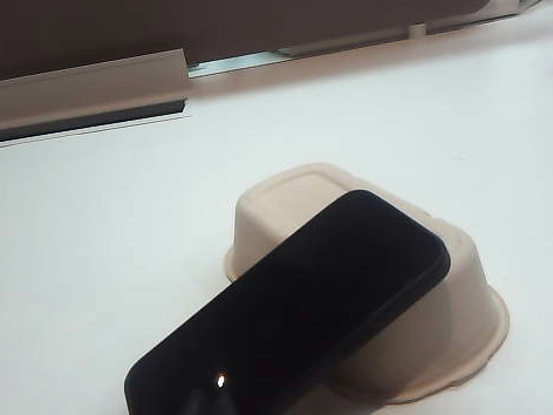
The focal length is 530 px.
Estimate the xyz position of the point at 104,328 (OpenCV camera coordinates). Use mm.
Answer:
(-111, 78, 342)

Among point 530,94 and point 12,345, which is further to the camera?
point 530,94

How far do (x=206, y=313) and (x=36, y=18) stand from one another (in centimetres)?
61.1

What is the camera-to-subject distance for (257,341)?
0.246m

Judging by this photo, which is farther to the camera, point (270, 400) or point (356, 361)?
point (356, 361)

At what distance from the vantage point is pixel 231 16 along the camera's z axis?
0.725 metres

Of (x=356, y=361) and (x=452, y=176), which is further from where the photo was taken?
(x=452, y=176)

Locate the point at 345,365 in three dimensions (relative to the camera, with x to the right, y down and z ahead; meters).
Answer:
(0.034, 0.079, 0.270)

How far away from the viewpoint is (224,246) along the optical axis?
399 mm

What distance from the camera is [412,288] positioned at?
0.233 metres

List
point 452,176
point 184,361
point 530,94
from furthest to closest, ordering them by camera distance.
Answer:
point 530,94 > point 452,176 > point 184,361

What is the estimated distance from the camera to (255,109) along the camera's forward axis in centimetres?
63.2

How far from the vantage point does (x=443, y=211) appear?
0.393m

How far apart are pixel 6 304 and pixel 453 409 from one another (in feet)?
1.009

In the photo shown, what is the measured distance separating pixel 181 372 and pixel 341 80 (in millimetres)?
496

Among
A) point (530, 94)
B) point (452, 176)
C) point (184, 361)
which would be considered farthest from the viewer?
point (530, 94)

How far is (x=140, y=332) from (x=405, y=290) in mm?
179

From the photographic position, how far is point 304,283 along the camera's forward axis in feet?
0.843

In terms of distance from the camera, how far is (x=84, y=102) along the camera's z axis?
747 mm

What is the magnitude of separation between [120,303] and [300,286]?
6.35 inches

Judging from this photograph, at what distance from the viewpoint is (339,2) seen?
72.3 centimetres

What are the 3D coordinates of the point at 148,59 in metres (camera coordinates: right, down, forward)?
(-0.175, -0.202, 0.721)

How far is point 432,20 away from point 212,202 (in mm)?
471
